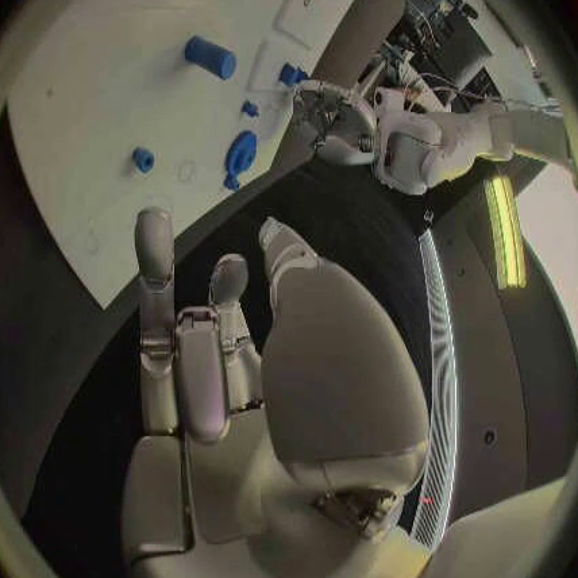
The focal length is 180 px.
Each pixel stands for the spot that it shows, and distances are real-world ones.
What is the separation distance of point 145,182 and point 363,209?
1889 mm

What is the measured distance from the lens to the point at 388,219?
1938 millimetres

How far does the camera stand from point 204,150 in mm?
174

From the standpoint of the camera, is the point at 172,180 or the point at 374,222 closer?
the point at 172,180

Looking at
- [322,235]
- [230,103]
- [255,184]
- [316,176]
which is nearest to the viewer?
[230,103]

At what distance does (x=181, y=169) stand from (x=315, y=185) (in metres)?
1.46

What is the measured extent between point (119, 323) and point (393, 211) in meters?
2.71

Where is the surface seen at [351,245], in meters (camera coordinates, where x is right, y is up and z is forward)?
(0.484, 0.273, 1.351)

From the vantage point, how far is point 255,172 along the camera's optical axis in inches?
13.63

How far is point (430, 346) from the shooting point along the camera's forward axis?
4.383 feet

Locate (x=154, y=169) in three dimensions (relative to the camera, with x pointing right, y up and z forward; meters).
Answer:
(-0.119, 0.089, 0.124)

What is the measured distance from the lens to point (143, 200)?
13.3 centimetres

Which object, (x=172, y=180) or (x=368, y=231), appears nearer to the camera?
(x=172, y=180)

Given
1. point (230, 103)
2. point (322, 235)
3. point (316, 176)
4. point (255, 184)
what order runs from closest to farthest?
point (230, 103) → point (255, 184) → point (322, 235) → point (316, 176)

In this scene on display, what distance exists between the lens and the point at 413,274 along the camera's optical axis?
1.73 m

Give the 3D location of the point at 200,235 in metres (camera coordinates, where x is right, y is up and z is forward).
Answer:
(-0.169, 0.084, 0.320)

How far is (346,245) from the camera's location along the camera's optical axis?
4.313 ft

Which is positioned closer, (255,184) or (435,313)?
(255,184)

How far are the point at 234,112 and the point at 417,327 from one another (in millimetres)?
1782

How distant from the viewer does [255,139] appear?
0.779 feet

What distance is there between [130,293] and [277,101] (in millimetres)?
316

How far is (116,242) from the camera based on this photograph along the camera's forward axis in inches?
4.86

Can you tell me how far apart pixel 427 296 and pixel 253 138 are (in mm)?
2164
